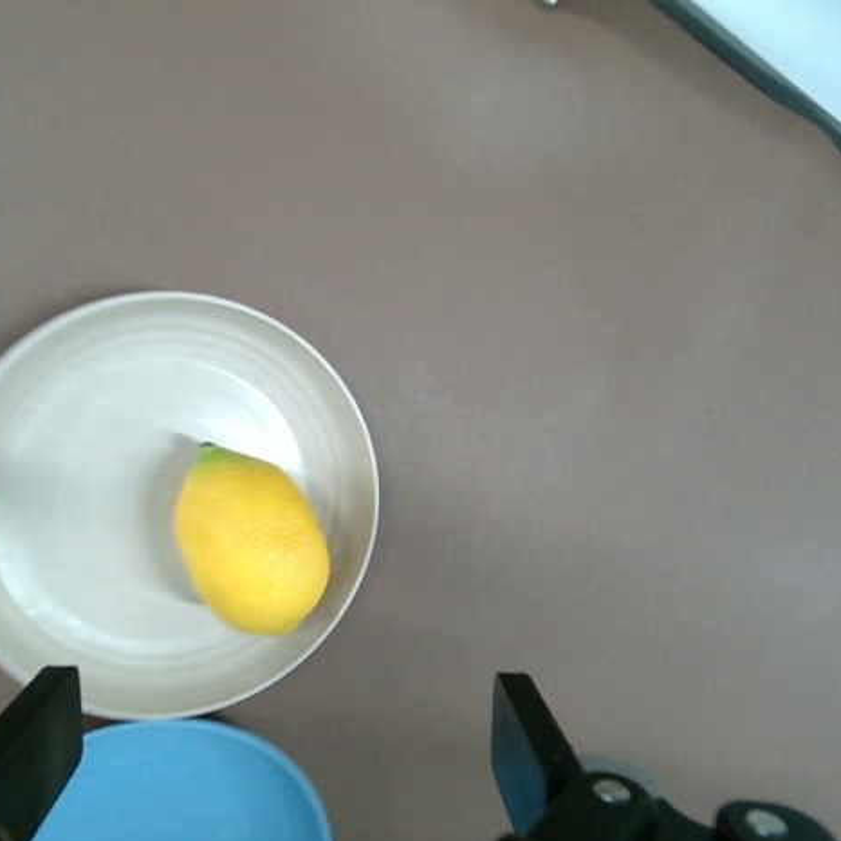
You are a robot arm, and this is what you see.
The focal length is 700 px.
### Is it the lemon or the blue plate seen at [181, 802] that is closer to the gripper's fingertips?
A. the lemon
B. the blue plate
A

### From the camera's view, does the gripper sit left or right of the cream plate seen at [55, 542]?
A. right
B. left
A

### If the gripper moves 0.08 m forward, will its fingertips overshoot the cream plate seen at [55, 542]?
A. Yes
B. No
B

